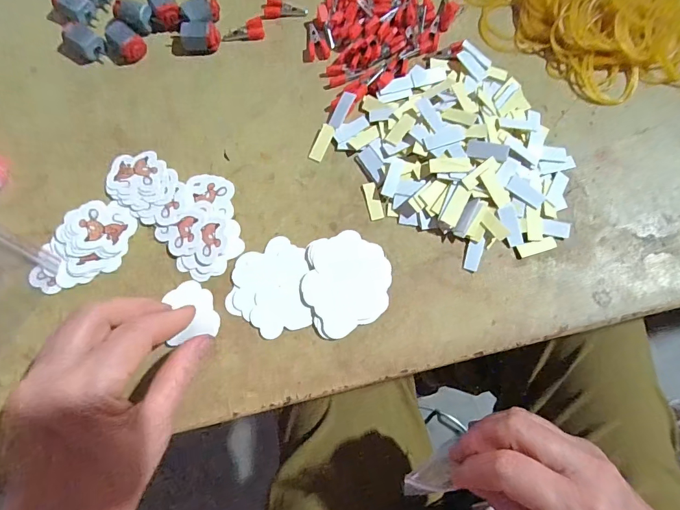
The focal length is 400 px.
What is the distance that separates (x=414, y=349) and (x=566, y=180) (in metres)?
0.168

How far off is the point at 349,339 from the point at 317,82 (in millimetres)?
200

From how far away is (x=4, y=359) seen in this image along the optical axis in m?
0.280

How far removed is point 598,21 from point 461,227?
200 mm

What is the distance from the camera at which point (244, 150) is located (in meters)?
0.311

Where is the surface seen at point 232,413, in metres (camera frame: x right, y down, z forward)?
(-0.069, 0.102, 0.264)

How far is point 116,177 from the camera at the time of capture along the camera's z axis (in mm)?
305

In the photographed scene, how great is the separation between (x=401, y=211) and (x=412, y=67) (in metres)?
0.120

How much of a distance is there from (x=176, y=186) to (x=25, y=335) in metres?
0.141

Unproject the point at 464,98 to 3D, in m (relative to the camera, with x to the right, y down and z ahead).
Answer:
(0.092, -0.115, 0.293)

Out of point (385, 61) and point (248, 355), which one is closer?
point (248, 355)

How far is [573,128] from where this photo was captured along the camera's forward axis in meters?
0.299

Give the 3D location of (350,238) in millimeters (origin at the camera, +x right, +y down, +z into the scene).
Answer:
(8, -12, 289)

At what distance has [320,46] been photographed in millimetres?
321

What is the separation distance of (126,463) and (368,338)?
0.491 feet

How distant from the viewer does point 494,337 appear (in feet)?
0.885

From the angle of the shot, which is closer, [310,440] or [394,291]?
[394,291]

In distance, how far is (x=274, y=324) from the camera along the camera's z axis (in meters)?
0.277

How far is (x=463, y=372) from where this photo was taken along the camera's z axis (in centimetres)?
57.3

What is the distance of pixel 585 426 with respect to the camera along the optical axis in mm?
367

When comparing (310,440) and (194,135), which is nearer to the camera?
(194,135)

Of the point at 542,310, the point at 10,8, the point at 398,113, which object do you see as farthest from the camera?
the point at 10,8

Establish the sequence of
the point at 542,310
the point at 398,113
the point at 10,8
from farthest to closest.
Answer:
the point at 10,8, the point at 398,113, the point at 542,310
